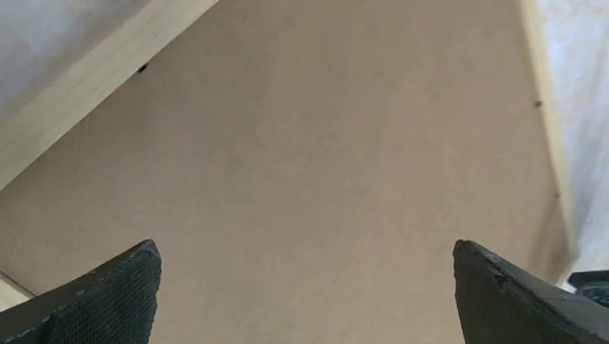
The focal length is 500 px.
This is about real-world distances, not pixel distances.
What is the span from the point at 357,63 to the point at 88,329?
0.201 metres

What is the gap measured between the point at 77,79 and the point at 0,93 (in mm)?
25

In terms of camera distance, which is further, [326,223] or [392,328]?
[392,328]

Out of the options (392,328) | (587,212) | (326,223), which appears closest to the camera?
(326,223)

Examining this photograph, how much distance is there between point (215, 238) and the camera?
23.4 cm

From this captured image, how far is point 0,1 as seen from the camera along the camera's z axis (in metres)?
0.160

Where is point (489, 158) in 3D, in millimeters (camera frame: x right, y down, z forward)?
(137, -10, 371)

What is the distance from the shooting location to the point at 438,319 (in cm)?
38.1

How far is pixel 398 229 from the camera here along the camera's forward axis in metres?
0.321

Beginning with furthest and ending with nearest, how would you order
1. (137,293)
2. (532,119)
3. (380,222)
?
(532,119)
(380,222)
(137,293)

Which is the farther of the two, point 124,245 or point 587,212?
point 587,212

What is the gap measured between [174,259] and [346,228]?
0.107m

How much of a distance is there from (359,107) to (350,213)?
0.061 metres

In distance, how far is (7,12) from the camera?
0.162 metres

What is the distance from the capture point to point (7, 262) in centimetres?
17.9

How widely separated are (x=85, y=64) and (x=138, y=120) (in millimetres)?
28

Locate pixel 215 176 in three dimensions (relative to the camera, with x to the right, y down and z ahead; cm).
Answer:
(-4.0, 0.2, 22.6)

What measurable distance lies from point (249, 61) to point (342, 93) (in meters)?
0.060

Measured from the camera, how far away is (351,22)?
25.5cm

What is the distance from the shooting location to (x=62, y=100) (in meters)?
0.179

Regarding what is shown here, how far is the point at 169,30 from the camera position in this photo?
7.77 inches

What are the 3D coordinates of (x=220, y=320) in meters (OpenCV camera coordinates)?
(-0.042, 0.074, 0.247)
